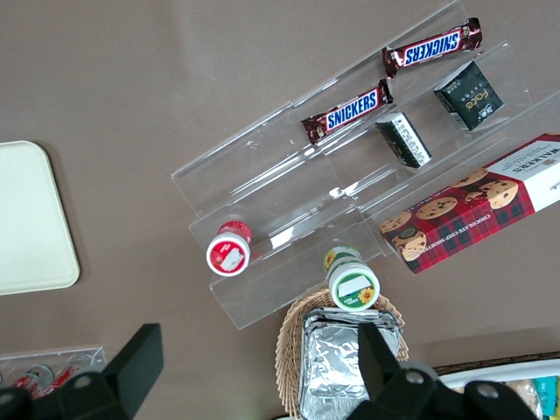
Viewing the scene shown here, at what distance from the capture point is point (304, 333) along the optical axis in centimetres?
55.3

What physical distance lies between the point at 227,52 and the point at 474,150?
41.4 cm

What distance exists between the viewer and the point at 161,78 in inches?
20.74

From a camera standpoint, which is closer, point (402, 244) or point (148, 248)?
point (402, 244)

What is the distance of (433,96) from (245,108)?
291mm

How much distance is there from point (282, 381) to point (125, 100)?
1.716ft

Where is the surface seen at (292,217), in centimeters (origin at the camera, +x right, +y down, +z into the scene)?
(1.2, 1.7, 57.8)

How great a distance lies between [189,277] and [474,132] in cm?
50.4

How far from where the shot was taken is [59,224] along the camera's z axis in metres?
0.57

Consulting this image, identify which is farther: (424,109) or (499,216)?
(424,109)

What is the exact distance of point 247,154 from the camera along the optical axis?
21.75 inches

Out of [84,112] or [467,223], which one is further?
[84,112]

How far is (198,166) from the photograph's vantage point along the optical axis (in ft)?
1.81

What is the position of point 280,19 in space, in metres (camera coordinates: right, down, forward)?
(-0.007, -0.276, 0.512)

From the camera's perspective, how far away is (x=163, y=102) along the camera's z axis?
0.53m

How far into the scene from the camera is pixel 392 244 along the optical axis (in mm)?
427

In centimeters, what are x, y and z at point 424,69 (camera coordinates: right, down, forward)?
(20.9, -20.7, 52.5)

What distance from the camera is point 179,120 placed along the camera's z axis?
540 millimetres

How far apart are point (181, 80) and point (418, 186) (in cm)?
40.6

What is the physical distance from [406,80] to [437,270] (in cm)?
32.3

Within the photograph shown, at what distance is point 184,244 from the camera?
0.59 m

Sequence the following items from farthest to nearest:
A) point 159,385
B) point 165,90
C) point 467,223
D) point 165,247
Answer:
point 159,385
point 165,247
point 165,90
point 467,223

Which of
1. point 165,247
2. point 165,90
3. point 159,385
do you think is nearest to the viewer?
point 165,90
